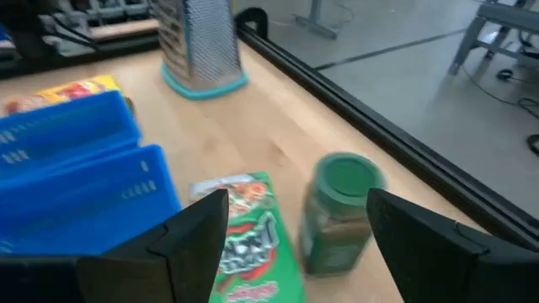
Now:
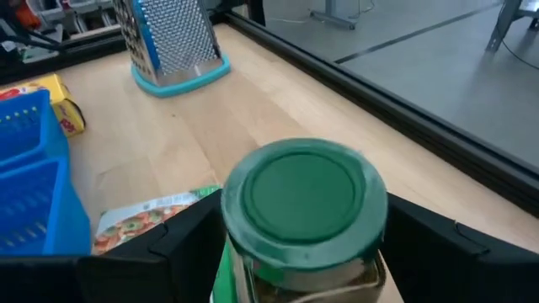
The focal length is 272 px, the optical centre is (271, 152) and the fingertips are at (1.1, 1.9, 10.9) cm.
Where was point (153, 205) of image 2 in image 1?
[225, 181]
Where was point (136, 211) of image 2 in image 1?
[213, 184]
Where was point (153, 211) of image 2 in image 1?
[226, 185]
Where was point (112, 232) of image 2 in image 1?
[202, 195]
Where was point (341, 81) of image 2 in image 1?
[336, 102]
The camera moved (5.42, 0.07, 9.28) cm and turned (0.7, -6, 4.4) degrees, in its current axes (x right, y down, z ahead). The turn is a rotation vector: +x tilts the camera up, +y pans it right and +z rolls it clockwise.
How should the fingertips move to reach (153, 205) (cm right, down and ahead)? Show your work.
Match in image 1: (225, 181)
Lens distortion: small
Without the rotation = (225, 181) rotated by (-0.7, 6, -4.4) degrees = (256, 186)
Disparity in x = 256 - 153 = 103 px
Pixels from centre = 256 - 271 = -15 px
Depth = (focal length × move right - pixels from centre × move ahead) / disparity = (272 × 5.42 - (-15) × 9.28) / 103 = (1474.24 - (-139.2)) / 103 = 1613.44 / 103 = 15.7 cm
Right of the camera = (x - centre x) × depth / focal length = (153 - 271) × 15.7 / 272 = -6.8 cm
Down from the camera = (y - centre y) × depth / focal length = (205 - 152) × 15.7 / 272 = 3.1 cm
Offset = (right, down, depth) - fingertips = (-6.8, 3.1, 15.7) - (1.1, 1.9, 10.9) = (-7.9, 1.2, 4.8) cm
Between the fingers? no
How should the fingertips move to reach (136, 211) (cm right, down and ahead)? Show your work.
Match in image 1: (213, 184)
Lens distortion: small
Without the rotation = (213, 184) rotated by (-0.7, 6, -4.4) degrees = (245, 190)
Disparity in x = 245 - 136 = 109 px
Pixels from centre = 245 - 271 = -26 px
Depth = (focal length × move right - pixels from centre × move ahead) / disparity = (272 × 5.42 - (-26) × 9.28) / 109 = (1474.24 - (-241.28)) / 109 = 1715.52 / 109 = 15.7 cm
Right of the camera = (x - centre x) × depth / focal length = (136 - 271) × 15.7 / 272 = -7.8 cm
Down from the camera = (y - centre y) × depth / focal length = (211 - 152) × 15.7 / 272 = 3.4 cm
Offset = (right, down, depth) - fingertips = (-7.8, 3.4, 15.7) - (1.1, 1.9, 10.9) = (-8.9, 1.5, 4.8) cm
Between the fingers? no
